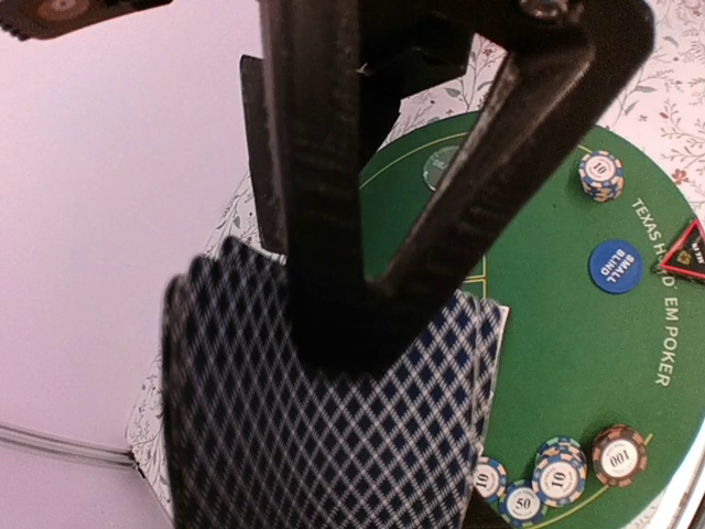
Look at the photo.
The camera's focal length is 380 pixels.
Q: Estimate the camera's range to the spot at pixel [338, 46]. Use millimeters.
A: roughly 40 mm
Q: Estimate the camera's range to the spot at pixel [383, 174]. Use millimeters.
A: roughly 458 mm
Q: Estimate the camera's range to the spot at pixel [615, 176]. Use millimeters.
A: roughly 264 mm
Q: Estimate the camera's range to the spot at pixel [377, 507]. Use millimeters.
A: roughly 49 mm
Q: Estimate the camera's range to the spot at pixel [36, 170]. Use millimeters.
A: roughly 399 mm
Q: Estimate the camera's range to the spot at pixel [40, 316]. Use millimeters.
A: roughly 438 mm
